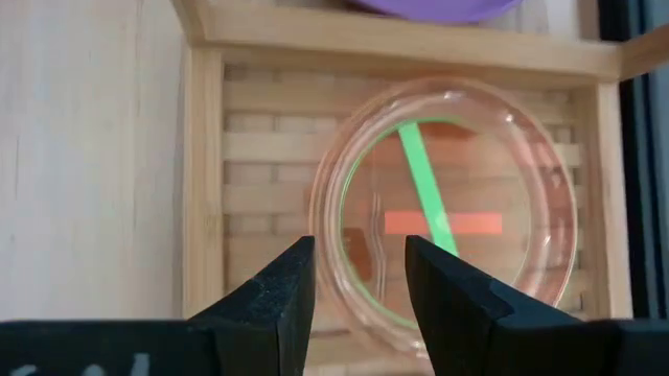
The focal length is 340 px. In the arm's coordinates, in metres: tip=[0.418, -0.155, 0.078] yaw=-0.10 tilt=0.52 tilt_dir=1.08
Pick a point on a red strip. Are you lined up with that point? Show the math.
Red strip: at (475, 222)
Going straight down, the gripper lands at: (324, 240)
Error right in the picture ≈ 0.090 m
Error up in the picture ≈ 0.010 m
Picture right, in the arm's axes = (cos(yaw), sin(yaw)) = (cos(-0.10), sin(-0.10)) = (0.995, -0.100)
Picture up, in the arm's axes = (-sin(yaw), cos(yaw)) = (0.100, 0.995)
Move = error right * picture right + error up * picture up = 0.090 * (0.995, -0.100) + 0.010 * (0.100, 0.995) = (0.091, 0.001) m
New position = tip + move = (0.418, -0.155) + (0.091, 0.001) = (0.509, -0.154) m
Length of the move = sqrt(0.091^2 + 0.001^2) = 0.091 m
Lined up (within 0.02 m)? 0.091 >= 0.02, so no
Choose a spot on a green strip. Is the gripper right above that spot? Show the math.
Green strip: at (428, 188)
Going straight down, the gripper lands at: (324, 240)
Error right in the picture ≈ 0.059 m
Error up in the picture ≈ 0.029 m
Picture right, in the arm's axes = (cos(yaw), sin(yaw)) = (cos(-0.10), sin(-0.10)) = (0.995, -0.100)
Picture up, in the arm's axes = (-sin(yaw), cos(yaw)) = (0.100, 0.995)
Move = error right * picture right + error up * picture up = 0.059 * (0.995, -0.100) + 0.029 * (0.100, 0.995) = (0.062, 0.023) m
New position = tip + move = (0.418, -0.155) + (0.062, 0.023) = (0.480, -0.132) m
Length of the move = sqrt(0.062^2 + 0.023^2) = 0.066 m
Lined up (within 0.02 m)? 0.066 >= 0.02, so no
